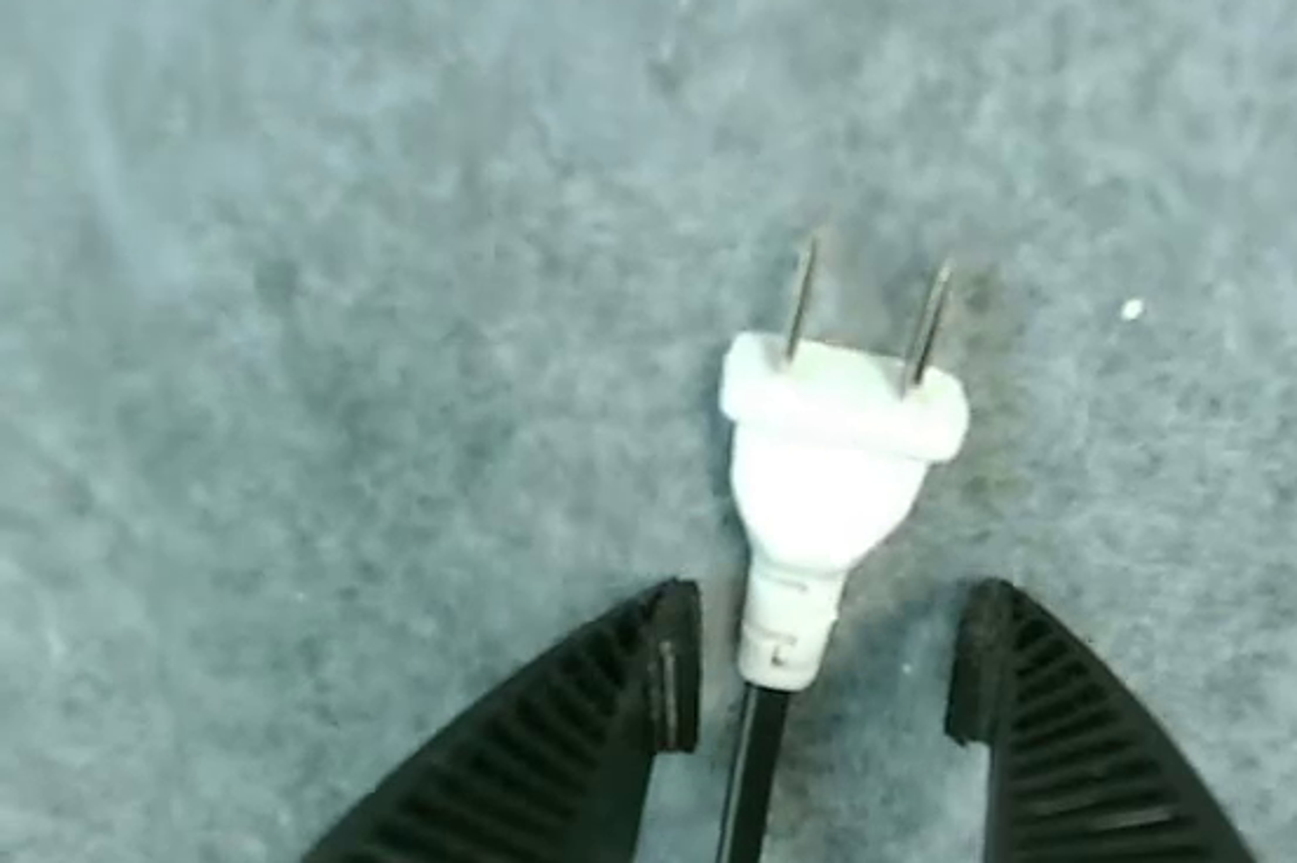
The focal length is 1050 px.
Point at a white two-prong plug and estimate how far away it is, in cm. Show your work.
Pixel: (840, 430)
Edge pixels: (732, 471), (952, 457)
Apparent span = √((952 − 732)² + (471 − 457)²) = 220 px
Physical span ≈ 2.2 cm
Distance from the camera = focal length × physical span ÷ apparent span = 1050 × 2.2 ÷ 220 = 10.5 cm
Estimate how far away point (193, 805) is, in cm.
14.3
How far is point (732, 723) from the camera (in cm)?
12.9
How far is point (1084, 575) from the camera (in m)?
0.118
